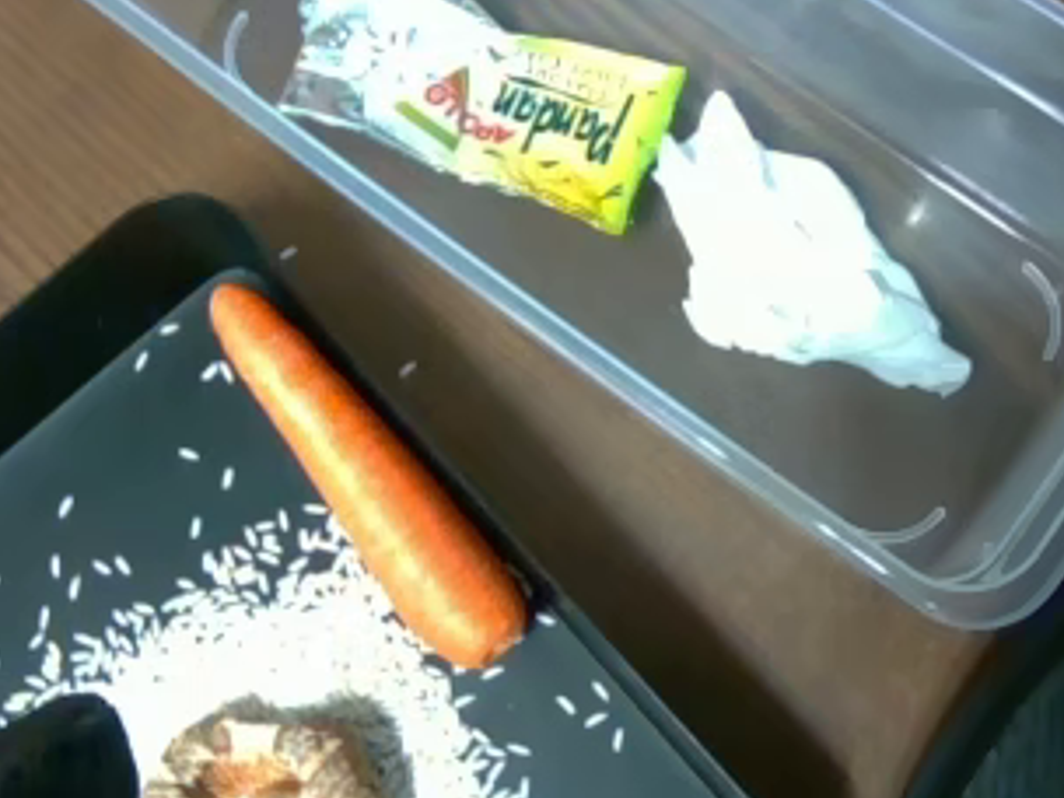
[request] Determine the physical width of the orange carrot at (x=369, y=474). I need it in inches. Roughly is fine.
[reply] About 1 inch.
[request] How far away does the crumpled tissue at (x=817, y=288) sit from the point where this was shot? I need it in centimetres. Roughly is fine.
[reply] About 32 centimetres.
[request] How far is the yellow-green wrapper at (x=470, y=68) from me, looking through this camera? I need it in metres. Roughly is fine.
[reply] About 0.35 metres.
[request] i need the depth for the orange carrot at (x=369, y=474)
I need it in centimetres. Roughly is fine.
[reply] About 32 centimetres.
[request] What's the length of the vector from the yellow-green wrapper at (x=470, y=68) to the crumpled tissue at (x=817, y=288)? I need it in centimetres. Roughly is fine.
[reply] About 13 centimetres.
